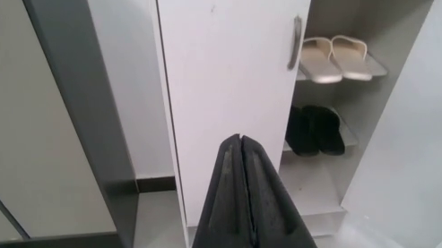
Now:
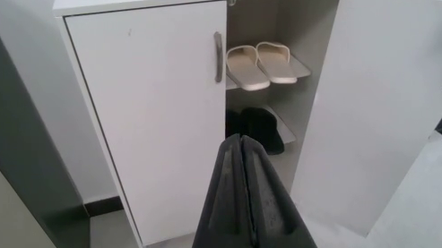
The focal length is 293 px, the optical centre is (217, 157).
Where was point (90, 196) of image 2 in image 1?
[143, 172]
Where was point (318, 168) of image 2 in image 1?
[380, 176]
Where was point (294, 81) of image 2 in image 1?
[369, 78]
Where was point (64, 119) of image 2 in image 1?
[131, 95]
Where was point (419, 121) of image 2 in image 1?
out of view
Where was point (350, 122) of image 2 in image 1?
[425, 129]
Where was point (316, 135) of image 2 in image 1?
[383, 140]
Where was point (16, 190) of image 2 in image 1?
[85, 151]
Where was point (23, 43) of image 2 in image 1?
[108, 18]
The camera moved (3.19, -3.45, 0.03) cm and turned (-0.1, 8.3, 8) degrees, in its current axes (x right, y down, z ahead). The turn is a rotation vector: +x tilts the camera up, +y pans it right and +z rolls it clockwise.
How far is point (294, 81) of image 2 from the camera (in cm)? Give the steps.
In image 1: (369, 78)
Lens distortion: small
With the camera's turn undone = (369, 78) rotated by (0.1, -8.3, -8) degrees = (307, 66)
Shift in y = 66 − 81 = -15 px
Pixels from centre = 66 − 157 = -91 px
Depth = (focal length × move down − pixels from centre × move ahead) ÷ shift = (293 × (-3.45) − (-91) × 0.03) ÷ (-15) = (-1010.85 − (-2.73)) ÷ (-15) = -1008.12 ÷ (-15) = 67.2 cm
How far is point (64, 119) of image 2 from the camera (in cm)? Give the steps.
In image 1: (131, 95)
Lens distortion: small
With the camera's turn undone = (131, 95) rotated by (0.1, -8.3, -8) degrees = (74, 107)
Shift in y = 107 − 119 = -12 px
Pixels from centre = 107 − 157 = -50 px
Depth = (focal length × move down − pixels from centre × move ahead) ÷ shift = (293 × (-3.45) − (-50) × 0.03) ÷ (-12) = (-1010.85 − (-1.5)) ÷ (-12) = -1009.35 ÷ (-12) = 84.1 cm
